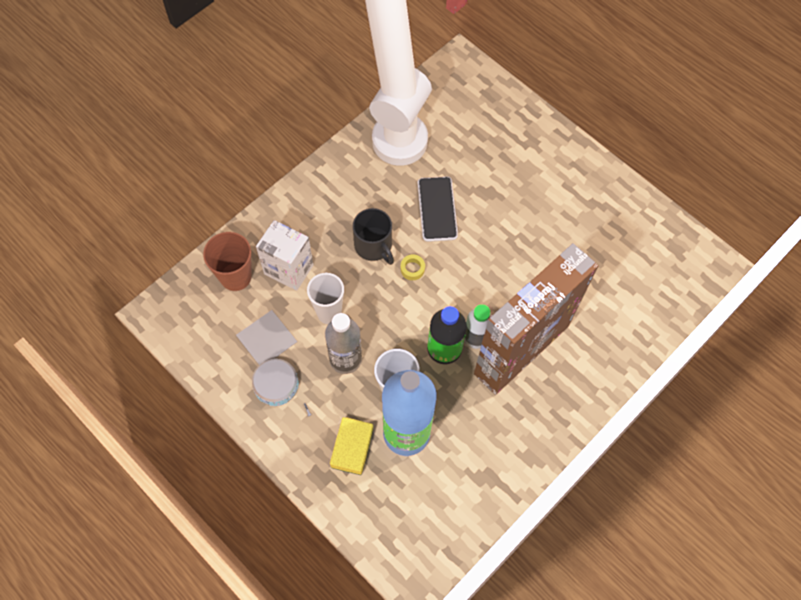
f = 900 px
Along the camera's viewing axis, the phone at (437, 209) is 1.87 meters out.
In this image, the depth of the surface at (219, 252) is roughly 1.77 meters.
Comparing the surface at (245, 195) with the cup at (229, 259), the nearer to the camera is the cup at (229, 259).
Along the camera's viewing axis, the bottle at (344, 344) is 1.60 meters out.
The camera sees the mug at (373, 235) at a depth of 1.85 meters.
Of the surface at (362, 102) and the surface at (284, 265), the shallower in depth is the surface at (284, 265).
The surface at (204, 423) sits 2.44 meters from the camera.
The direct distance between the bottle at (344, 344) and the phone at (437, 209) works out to 0.42 meters.
